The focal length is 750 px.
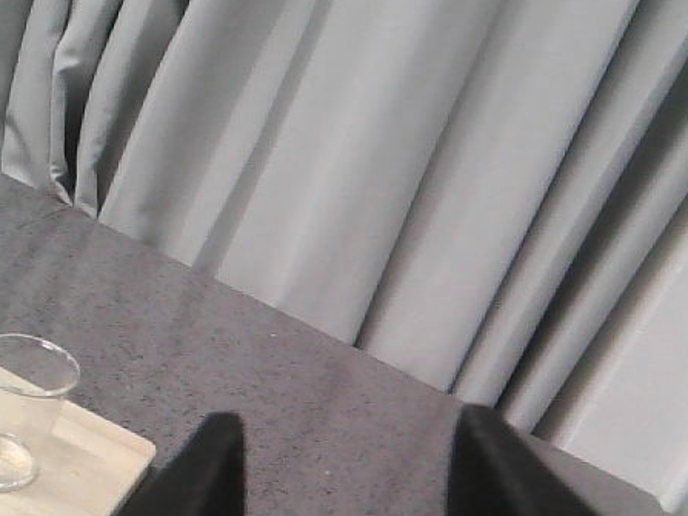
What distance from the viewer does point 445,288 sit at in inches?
29.91

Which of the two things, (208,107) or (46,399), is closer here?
(46,399)

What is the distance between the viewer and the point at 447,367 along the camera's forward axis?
77.5cm

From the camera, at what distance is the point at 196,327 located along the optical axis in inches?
25.83

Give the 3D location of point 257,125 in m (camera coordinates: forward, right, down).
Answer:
(0.758, -0.087, -0.133)

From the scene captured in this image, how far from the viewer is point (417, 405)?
28.28 inches

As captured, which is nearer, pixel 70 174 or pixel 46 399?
pixel 46 399

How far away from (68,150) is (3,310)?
257 millimetres

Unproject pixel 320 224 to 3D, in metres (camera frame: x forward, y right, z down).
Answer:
(0.749, -0.023, -0.034)

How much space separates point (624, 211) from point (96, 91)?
52.0 centimetres

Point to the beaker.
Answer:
(8, 413)

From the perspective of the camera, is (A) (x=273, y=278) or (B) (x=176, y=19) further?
(A) (x=273, y=278)

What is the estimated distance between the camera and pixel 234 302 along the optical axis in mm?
741

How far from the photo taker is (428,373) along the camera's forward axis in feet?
2.558

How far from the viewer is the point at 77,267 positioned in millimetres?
658

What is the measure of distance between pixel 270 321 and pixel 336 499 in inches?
10.02

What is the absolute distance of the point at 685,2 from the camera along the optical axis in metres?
0.664

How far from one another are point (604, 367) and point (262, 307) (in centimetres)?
34.9
